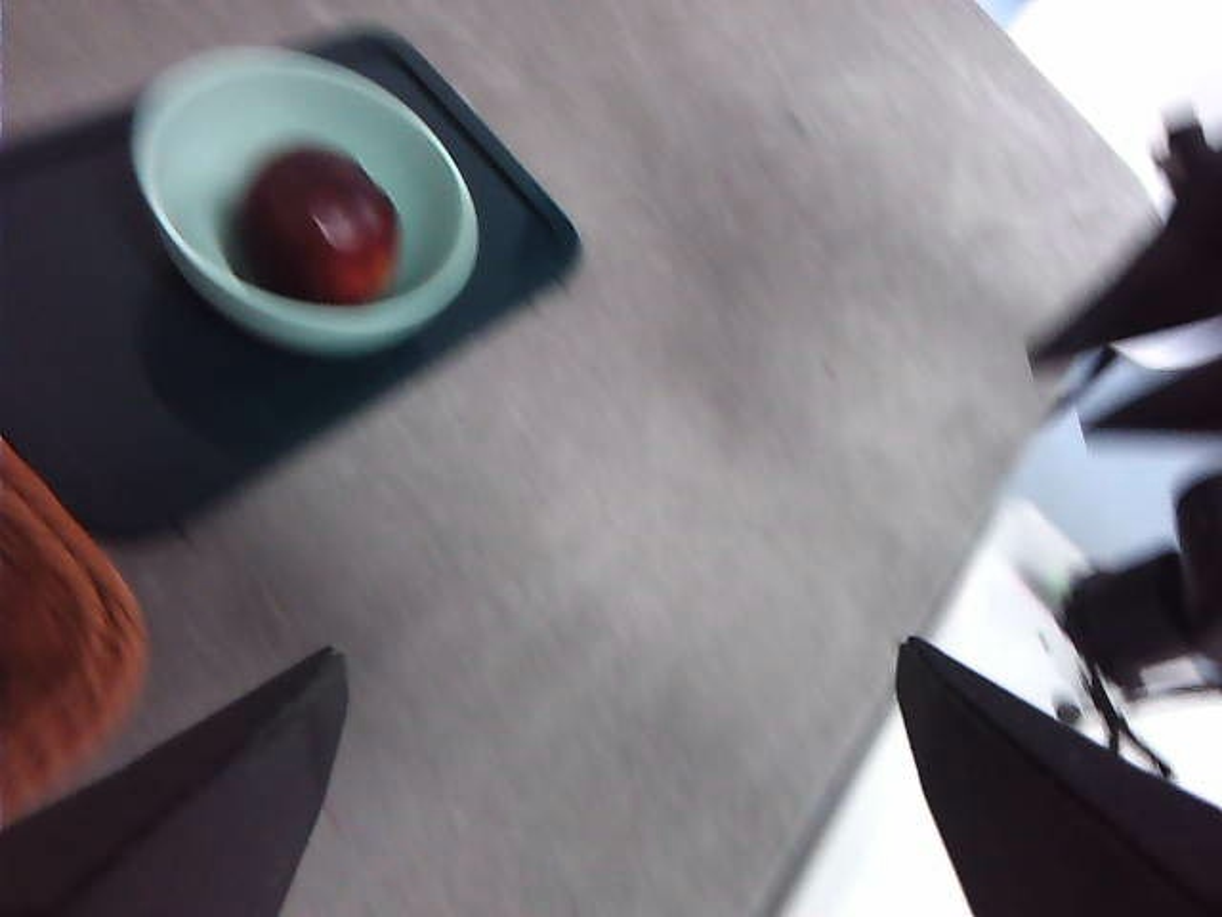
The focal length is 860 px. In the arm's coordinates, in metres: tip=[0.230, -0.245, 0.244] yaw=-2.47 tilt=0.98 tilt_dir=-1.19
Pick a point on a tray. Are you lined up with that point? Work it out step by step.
Tray: pixel (138, 400)
Going straight down, the gripper lands at: (380, 870)
Offset right in the picture ≈ -0.114 m
Offset up in the picture ≈ 0.154 m
Picture right, in the arm's axes = (cos(yaw), sin(yaw)) = (cos(-2.47), sin(-2.47)) = (-0.783, -0.622)
Picture up, in the arm's axes = (-sin(yaw), cos(yaw)) = (0.622, -0.783)
Move = offset right × picture right + offset up × picture up = -0.114 × (-0.783, -0.622) + 0.154 × (0.622, -0.783) = (0.185, -0.050) m
New position = tip + move = (0.230, -0.245) + (0.185, -0.050) = (0.415, -0.295) m
Length of the move = √(0.185² + (-0.050)²) = 0.192 m
Lined up (within 0.02 m)? 0.192 ≥ 0.02, so no
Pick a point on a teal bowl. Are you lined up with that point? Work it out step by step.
Teal bowl: pixel (231, 106)
Going straight down, the gripper lands at: (380, 870)
Offset right in the picture ≈ -0.108 m
Offset up in the picture ≈ 0.268 m
Picture right, in the arm's axes = (cos(yaw), sin(yaw)) = (cos(-2.47), sin(-2.47)) = (-0.783, -0.622)
Picture up, in the arm's axes = (-sin(yaw), cos(yaw)) = (0.622, -0.783)
Move = offset right × picture right + offset up × picture up = -0.108 × (-0.783, -0.622) + 0.268 × (0.622, -0.783) = (0.251, -0.143) m
New position = tip + move = (0.230, -0.245) + (0.251, -0.143) = (0.481, -0.388) m
Length of the move = √(0.251² + (-0.143)²) = 0.289 m
Lined up (within 0.02 m)? 0.289 ≥ 0.02, so no
